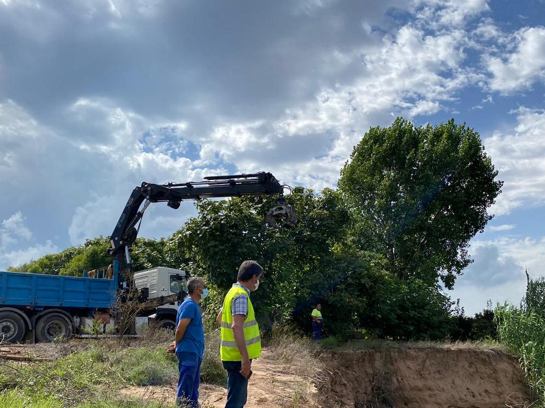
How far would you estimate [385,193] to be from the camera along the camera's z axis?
84.3 ft

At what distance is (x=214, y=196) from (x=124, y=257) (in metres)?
3.81

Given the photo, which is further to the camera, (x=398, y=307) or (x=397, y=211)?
(x=397, y=211)

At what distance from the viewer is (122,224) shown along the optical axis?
1638 cm

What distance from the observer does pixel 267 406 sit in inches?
306

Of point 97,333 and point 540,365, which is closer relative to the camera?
point 97,333

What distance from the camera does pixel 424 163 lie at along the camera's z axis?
25.9 m

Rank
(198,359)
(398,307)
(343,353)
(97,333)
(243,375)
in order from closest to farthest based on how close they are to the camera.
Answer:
(243,375) < (198,359) < (97,333) < (343,353) < (398,307)

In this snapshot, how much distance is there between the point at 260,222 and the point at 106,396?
9861 millimetres

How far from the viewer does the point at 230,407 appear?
4.90m

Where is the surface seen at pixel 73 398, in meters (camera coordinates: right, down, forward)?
(-2.22, 2.19, 5.61)

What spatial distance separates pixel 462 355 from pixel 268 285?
7.00 metres

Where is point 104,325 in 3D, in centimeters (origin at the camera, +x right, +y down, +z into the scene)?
(-490, 355, 1458)

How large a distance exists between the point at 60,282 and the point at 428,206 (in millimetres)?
18245

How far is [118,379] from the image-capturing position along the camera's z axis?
283 inches

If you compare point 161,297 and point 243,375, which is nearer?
point 243,375

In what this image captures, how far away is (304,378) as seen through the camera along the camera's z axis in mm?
10038

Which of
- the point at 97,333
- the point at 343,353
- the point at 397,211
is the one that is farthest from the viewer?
the point at 397,211

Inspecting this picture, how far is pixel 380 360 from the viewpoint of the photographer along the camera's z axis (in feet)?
50.1

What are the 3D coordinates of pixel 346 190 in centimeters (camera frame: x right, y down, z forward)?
(409, -75, 2762)

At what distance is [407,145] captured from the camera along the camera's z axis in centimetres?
2662

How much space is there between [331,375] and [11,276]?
923 centimetres

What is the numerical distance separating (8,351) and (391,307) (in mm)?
14161
